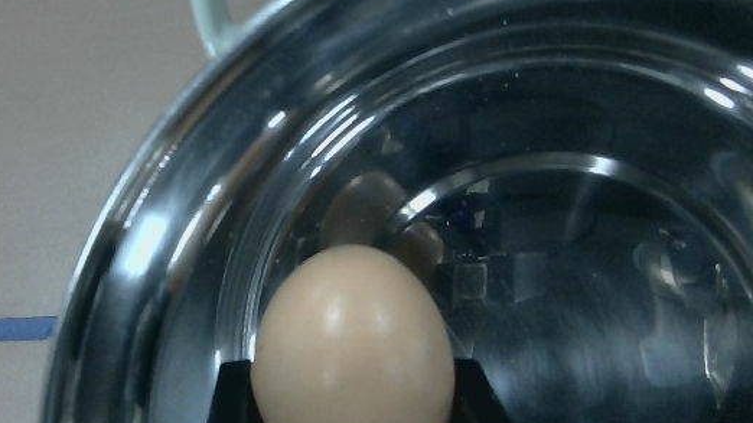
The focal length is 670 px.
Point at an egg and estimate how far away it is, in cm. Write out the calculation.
Location: (354, 367)
Edge pixels: (251, 376), (453, 376)
Size in the image = 453 - 251 = 202 px
Physical size ≈ 4.2 cm
Depth = focal length · physical size / size in the image = 670 · 4.2 / 202 = 13.9 cm
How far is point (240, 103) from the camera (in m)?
0.134
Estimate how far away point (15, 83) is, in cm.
28.1
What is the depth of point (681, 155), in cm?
18.8
